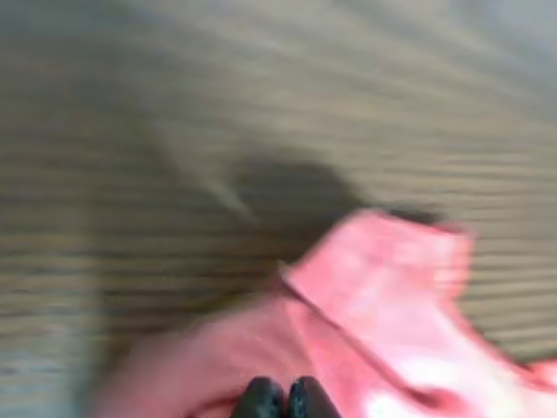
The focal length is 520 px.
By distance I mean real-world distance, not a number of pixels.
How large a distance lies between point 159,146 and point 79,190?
1.09 inches

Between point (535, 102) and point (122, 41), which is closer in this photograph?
point (122, 41)

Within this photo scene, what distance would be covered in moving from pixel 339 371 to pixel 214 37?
12.3 centimetres

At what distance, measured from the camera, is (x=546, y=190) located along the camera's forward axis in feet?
0.810

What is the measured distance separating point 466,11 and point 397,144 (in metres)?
0.079

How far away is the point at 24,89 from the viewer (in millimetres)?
148

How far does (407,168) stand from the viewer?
20.9cm

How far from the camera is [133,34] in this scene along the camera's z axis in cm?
16.4

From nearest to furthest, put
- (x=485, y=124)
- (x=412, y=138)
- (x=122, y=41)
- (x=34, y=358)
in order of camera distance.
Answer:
(x=34, y=358)
(x=122, y=41)
(x=412, y=138)
(x=485, y=124)

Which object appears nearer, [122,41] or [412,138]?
[122,41]

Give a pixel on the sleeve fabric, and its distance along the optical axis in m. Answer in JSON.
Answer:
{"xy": [393, 315], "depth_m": 0.188}

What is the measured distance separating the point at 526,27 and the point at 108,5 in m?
0.200

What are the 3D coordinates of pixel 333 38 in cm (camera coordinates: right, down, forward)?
(2.1, -6.5, 19.9)

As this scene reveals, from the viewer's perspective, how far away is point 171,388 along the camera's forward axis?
0.152 meters

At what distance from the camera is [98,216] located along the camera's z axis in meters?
0.153

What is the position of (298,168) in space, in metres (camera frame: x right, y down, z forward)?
(0.007, -0.014, 0.186)

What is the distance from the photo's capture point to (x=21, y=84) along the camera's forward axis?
148mm

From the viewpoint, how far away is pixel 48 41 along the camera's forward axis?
0.152 meters
